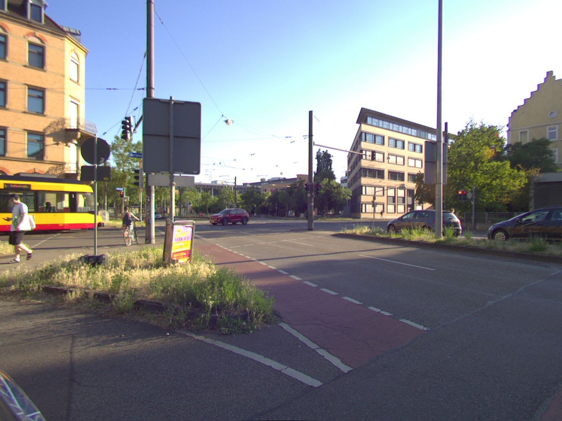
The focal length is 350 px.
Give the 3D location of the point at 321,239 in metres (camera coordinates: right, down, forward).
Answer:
(1.83, 1.29, 15.76)

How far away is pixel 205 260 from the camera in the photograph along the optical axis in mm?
9215

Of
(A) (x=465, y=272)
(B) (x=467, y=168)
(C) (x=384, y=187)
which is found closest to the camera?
(A) (x=465, y=272)

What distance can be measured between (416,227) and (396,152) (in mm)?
64106

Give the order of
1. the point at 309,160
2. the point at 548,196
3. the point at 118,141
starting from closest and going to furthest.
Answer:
the point at 309,160
the point at 548,196
the point at 118,141

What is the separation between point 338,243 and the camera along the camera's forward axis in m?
14.1

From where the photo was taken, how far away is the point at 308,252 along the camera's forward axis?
38.2 ft

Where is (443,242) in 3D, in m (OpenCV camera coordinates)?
(5.57, 1.07, 11.93)

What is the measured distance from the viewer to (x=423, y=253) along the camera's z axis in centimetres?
1067

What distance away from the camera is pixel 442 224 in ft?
43.9

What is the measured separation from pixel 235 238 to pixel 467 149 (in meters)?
24.1

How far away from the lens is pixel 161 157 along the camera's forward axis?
785cm

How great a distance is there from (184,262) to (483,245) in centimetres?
890

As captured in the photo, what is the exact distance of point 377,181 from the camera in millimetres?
72816

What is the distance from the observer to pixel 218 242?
15.7 meters

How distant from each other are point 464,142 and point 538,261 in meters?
25.8

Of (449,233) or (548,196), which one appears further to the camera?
(548,196)

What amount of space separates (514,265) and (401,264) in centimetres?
256

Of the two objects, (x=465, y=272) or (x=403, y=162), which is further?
(x=403, y=162)

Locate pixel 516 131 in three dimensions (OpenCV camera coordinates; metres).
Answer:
(39.52, -12.84, 58.39)

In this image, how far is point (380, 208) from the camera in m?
73.6

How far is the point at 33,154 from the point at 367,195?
5715cm

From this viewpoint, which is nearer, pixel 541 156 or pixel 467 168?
pixel 467 168
